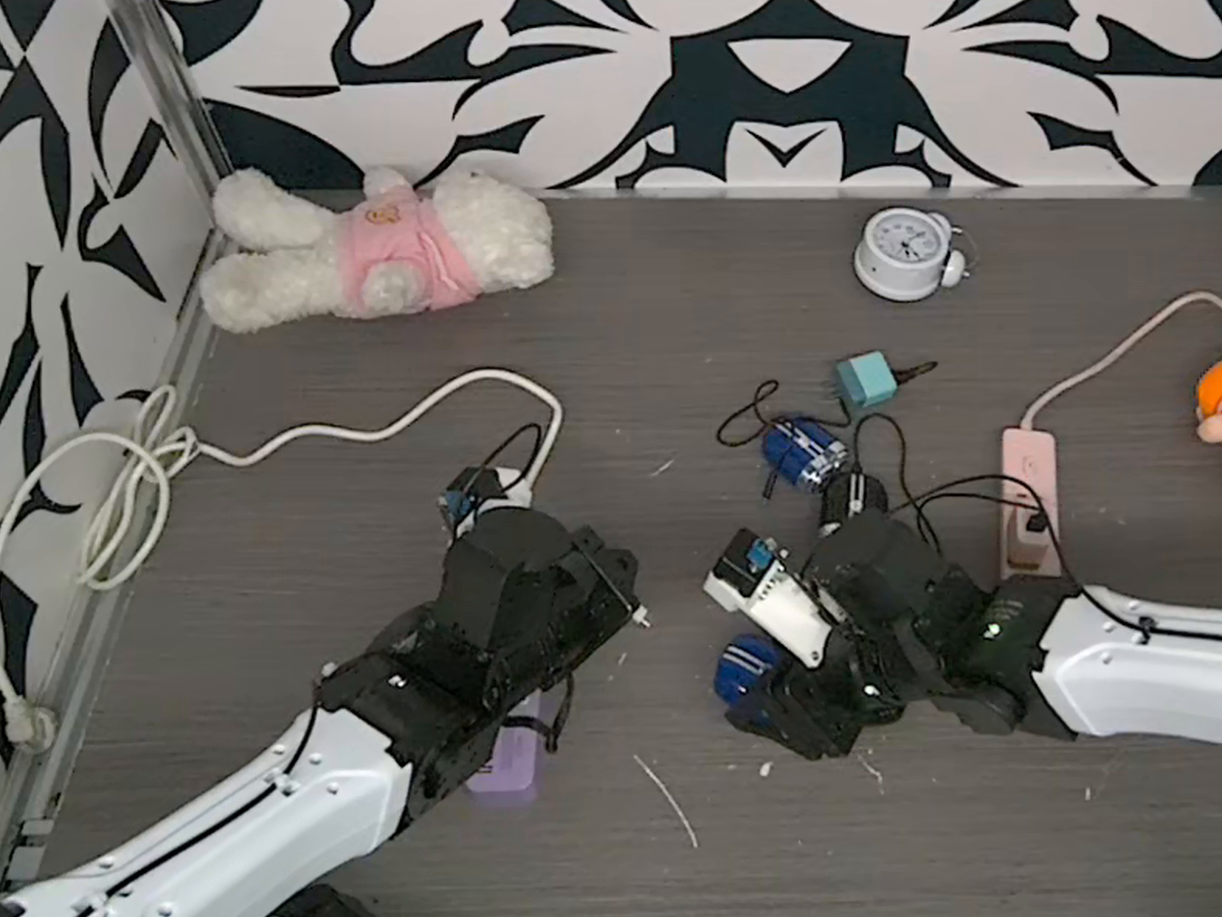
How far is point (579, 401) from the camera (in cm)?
103.3
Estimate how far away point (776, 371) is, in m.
1.07
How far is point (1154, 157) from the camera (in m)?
1.24
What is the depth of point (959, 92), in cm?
116.5
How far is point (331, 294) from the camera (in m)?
1.04
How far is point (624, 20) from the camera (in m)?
1.11
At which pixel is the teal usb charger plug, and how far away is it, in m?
(869, 377), 1.043 m
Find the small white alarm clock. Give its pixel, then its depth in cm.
(901, 252), 112.6 cm
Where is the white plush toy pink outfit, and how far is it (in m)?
(283, 259), 1.033 m
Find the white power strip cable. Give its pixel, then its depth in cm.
(25, 722), 88.9 cm
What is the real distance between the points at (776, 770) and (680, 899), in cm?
11.0
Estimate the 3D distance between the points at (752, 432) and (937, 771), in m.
0.31
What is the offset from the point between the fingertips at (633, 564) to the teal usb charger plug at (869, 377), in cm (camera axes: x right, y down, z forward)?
19.3, -12.6, 18.5
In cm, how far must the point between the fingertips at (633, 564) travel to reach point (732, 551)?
12.6
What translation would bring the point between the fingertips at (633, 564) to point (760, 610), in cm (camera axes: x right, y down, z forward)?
9.1, 1.1, -9.2
